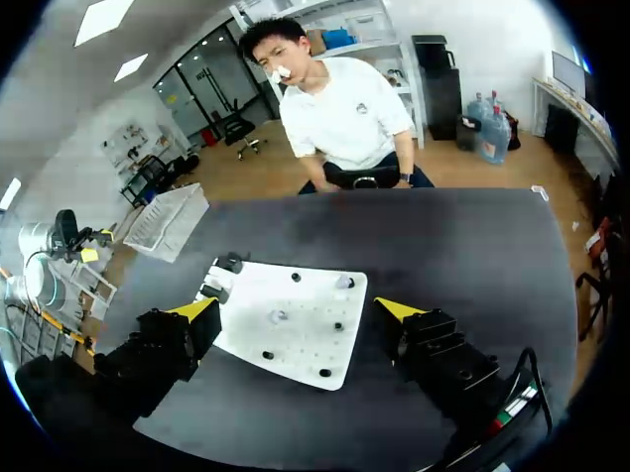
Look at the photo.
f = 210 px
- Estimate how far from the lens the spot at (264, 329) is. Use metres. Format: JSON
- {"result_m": 0.270}
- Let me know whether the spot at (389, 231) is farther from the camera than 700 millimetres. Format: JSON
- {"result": false}
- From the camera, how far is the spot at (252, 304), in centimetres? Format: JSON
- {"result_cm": 30.3}
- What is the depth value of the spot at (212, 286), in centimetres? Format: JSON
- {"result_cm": 35.4}
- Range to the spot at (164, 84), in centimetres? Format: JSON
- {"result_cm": 261.3}
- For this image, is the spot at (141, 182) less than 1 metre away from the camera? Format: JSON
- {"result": false}
